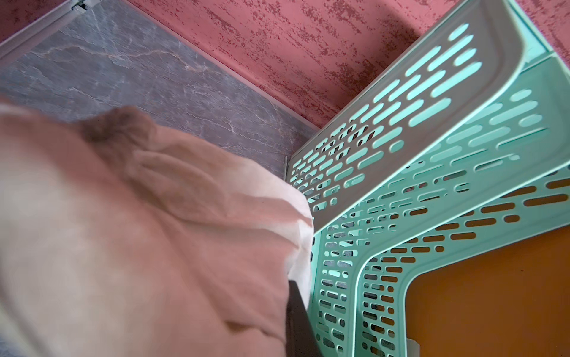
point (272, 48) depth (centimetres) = 33
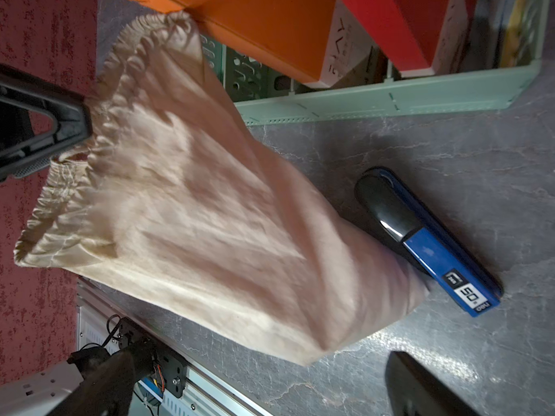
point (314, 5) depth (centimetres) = 20
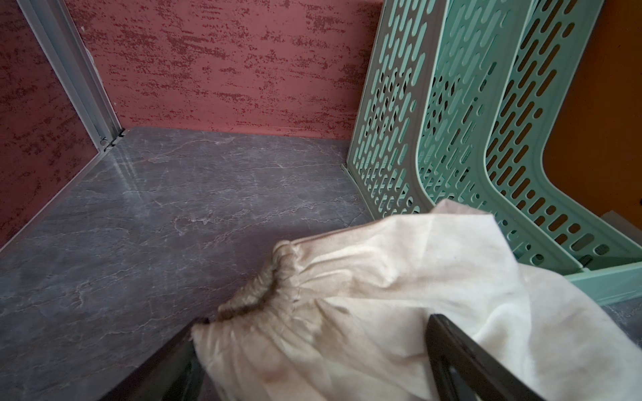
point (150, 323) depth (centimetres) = 18
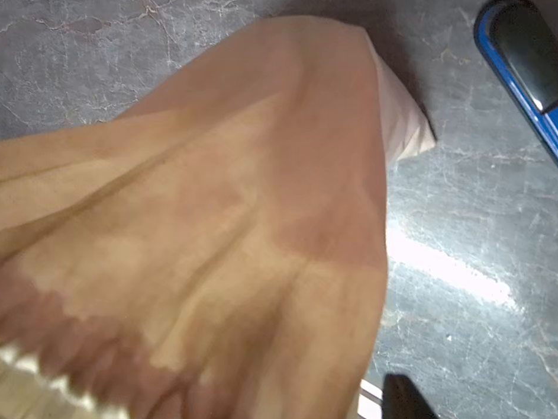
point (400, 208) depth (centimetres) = 34
